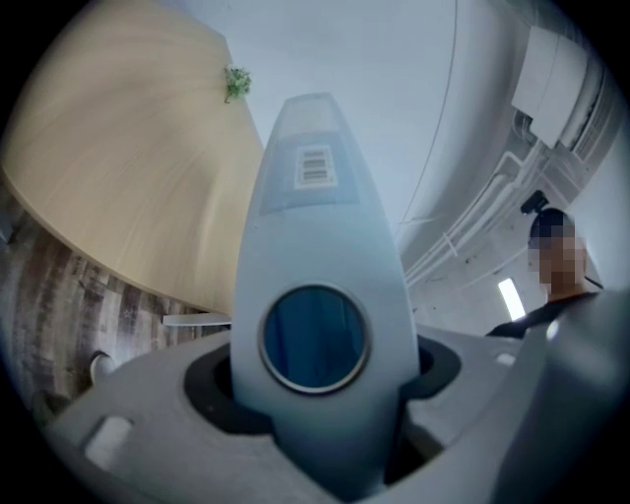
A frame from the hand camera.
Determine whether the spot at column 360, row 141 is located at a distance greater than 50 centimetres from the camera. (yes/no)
yes

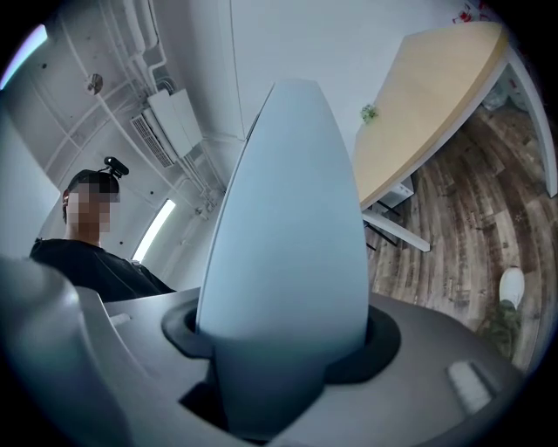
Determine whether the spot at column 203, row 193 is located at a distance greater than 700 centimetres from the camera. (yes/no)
no

